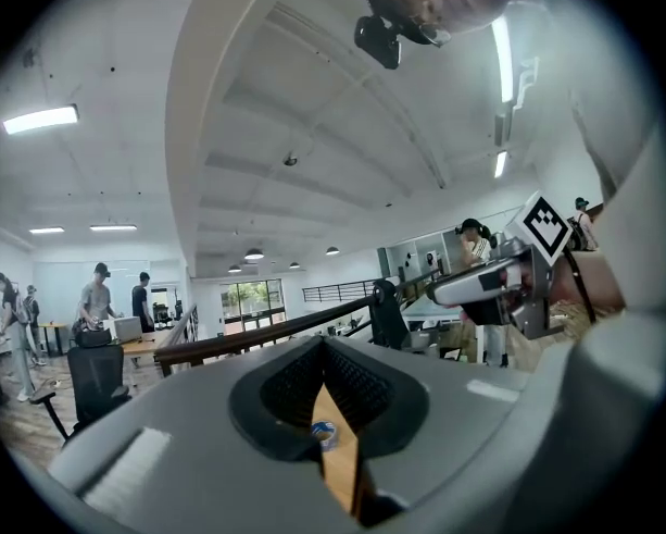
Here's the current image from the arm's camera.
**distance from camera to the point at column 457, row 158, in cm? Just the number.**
304.8

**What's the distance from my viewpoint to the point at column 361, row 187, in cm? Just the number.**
454.3

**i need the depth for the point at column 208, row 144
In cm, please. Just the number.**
196.8

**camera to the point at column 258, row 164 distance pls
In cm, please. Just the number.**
288.9

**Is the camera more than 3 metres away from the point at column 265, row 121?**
no

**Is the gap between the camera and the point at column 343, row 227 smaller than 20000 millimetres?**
yes

